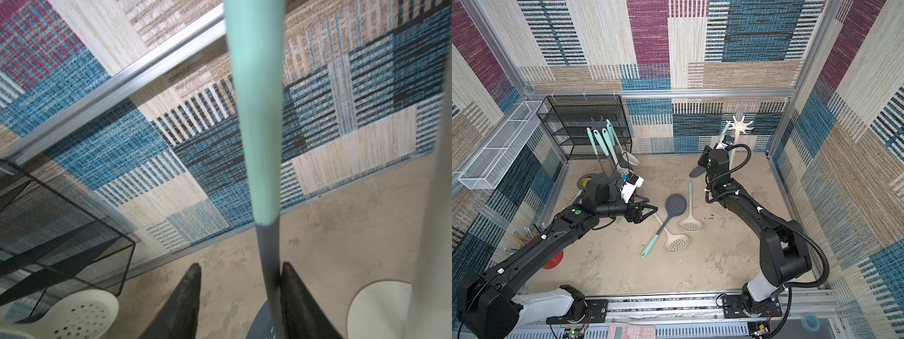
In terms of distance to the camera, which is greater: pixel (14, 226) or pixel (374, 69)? That would be pixel (14, 226).
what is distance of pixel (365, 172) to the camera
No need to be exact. About 42 centimetres.
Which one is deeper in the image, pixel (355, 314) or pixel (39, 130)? That would be pixel (39, 130).
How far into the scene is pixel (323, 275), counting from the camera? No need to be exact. That's 32 centimetres.
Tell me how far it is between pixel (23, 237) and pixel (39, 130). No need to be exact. Best guess: 37 centimetres.
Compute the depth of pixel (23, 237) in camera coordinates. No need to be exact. 53 centimetres, roughly.
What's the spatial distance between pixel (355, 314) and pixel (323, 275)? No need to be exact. Estimated: 7 centimetres.
